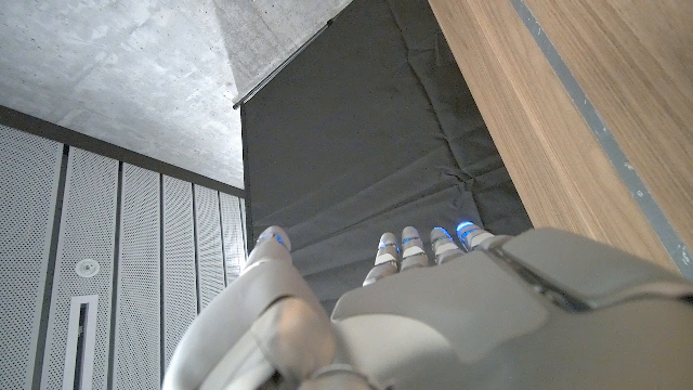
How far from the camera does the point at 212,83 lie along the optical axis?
3.577ft

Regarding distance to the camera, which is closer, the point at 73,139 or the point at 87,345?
the point at 87,345

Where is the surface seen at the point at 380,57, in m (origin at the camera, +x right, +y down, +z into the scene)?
(0.107, -0.445, 0.779)

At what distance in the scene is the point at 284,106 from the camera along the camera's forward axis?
39.53 inches

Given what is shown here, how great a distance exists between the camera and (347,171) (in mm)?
768

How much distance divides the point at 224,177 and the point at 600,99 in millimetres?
1919

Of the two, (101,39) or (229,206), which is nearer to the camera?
(101,39)

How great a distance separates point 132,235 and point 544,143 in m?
1.621

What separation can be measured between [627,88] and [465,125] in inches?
17.41

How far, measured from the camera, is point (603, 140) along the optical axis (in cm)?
21.9

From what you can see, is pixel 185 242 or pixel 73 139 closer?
pixel 73 139

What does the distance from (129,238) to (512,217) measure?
62.72 inches

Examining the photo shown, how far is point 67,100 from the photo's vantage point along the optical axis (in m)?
1.005

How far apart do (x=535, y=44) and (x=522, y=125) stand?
0.376 ft

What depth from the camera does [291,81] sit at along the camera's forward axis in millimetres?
1009

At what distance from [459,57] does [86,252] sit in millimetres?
1538

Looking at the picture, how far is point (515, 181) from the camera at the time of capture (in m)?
0.450

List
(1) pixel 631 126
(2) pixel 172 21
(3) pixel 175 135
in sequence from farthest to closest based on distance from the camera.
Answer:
(3) pixel 175 135 → (2) pixel 172 21 → (1) pixel 631 126

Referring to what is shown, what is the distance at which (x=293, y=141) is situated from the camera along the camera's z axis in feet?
3.039

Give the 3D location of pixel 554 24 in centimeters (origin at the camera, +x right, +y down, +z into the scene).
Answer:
(19.9, -16.1, 23.0)

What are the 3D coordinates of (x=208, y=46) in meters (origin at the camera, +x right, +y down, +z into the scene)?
(-0.548, -0.582, 0.944)

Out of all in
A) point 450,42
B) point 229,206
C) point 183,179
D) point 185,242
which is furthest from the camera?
point 229,206

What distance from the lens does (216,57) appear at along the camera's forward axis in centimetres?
98.9
